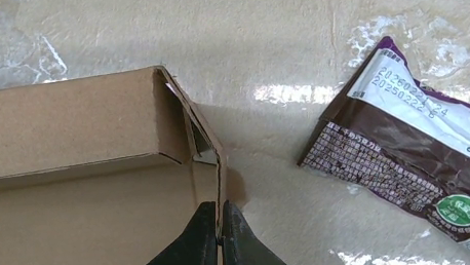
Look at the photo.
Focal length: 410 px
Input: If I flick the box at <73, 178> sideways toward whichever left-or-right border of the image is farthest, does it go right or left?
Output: right
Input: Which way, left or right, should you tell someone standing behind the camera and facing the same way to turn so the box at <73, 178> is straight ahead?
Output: left
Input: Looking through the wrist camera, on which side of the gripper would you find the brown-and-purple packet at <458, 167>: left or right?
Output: right
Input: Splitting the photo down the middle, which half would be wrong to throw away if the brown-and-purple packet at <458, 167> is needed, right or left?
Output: right
